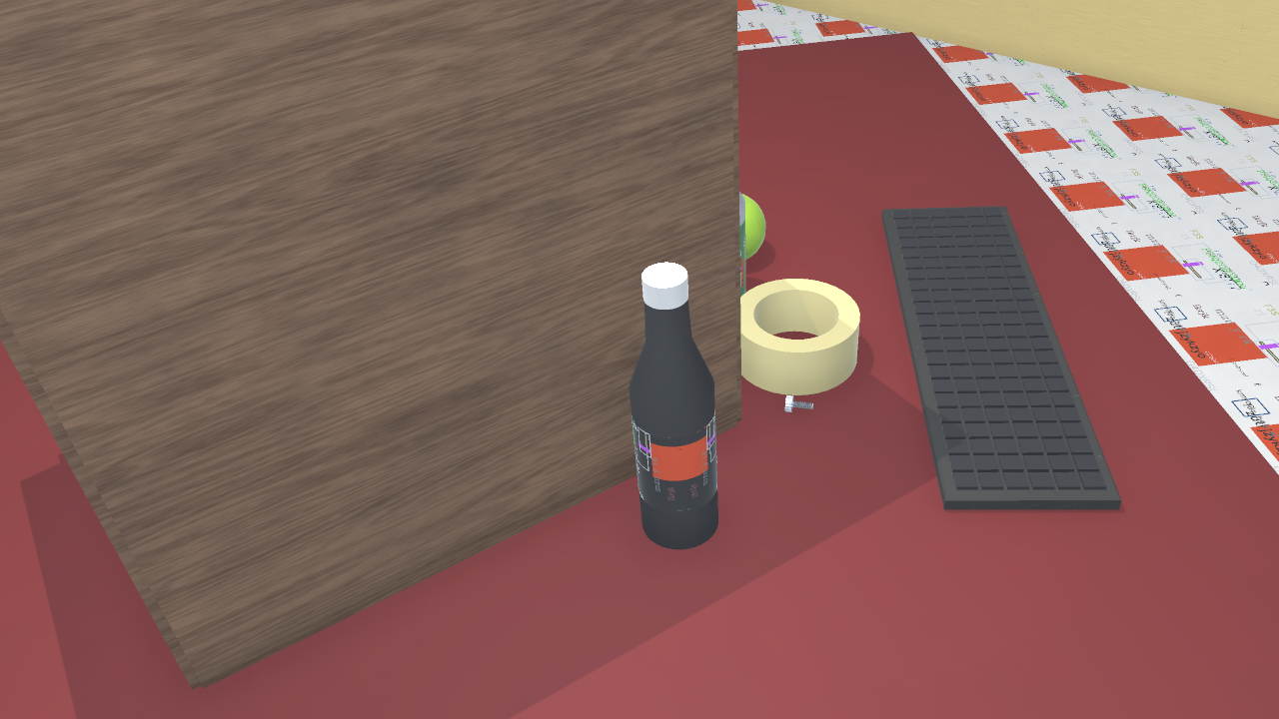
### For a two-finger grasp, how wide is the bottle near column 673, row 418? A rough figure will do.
2 inches

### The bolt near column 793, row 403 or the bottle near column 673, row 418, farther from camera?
The bolt

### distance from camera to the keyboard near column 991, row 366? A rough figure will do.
37 inches

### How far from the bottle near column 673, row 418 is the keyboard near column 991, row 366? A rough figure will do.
14 inches

